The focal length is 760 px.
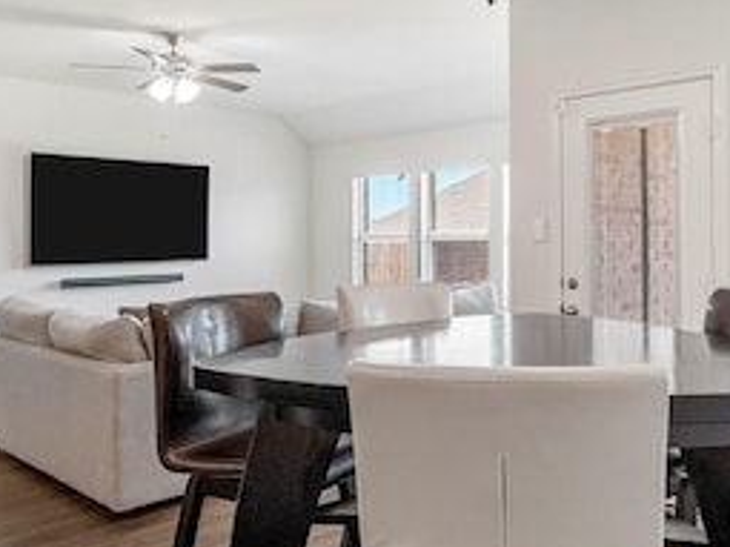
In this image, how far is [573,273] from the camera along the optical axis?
359cm

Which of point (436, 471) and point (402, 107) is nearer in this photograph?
point (436, 471)

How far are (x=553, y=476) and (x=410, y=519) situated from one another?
0.25 m

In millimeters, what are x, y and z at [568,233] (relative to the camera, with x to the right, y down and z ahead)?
(1007, -199, 3604)

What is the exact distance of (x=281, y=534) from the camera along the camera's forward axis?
1.56 meters

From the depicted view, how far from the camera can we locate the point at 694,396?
114 cm

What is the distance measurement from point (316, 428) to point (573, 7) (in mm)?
2819

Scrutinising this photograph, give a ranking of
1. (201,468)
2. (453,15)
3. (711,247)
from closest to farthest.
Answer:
(201,468), (711,247), (453,15)

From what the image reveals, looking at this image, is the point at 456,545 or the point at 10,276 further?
the point at 10,276

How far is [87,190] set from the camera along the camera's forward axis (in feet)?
21.5

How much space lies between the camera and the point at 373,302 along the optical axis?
8.43ft

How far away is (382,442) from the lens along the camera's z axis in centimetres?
119

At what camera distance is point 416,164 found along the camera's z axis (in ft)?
23.3

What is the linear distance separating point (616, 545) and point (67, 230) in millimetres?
6086

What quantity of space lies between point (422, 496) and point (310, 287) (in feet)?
23.2

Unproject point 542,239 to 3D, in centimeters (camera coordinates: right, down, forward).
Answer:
(90, -18, 370)

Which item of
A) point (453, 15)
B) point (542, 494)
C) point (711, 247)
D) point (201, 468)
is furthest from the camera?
point (453, 15)

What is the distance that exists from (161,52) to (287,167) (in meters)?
2.99

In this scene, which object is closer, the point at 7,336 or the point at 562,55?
the point at 562,55

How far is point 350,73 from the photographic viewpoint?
592 centimetres

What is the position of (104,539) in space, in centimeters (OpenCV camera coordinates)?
(-103, 107, 327)

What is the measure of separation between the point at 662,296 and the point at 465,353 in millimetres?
1996

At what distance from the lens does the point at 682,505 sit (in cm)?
213
